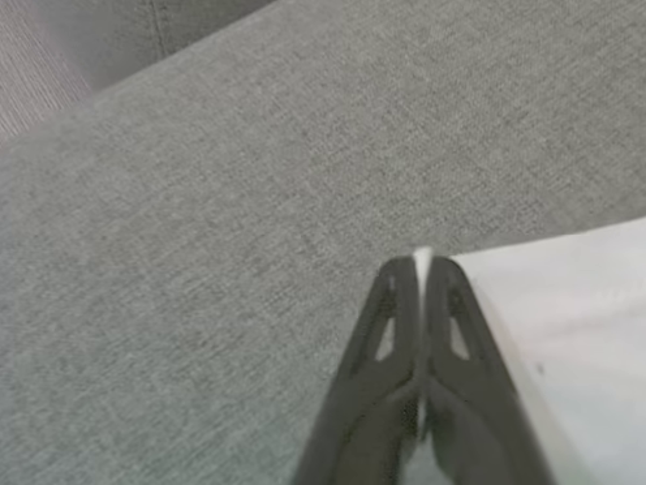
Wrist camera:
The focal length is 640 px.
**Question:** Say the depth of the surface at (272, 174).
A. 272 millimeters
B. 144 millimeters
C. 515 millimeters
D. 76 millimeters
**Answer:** B.

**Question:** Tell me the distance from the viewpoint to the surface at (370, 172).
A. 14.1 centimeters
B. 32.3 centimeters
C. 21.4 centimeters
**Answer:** A.

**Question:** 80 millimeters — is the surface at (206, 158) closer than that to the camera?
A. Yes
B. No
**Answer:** B.

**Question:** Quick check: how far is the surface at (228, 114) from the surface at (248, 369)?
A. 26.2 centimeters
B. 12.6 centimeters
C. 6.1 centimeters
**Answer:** C.

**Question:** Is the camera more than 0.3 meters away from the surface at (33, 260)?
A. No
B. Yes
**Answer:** A.

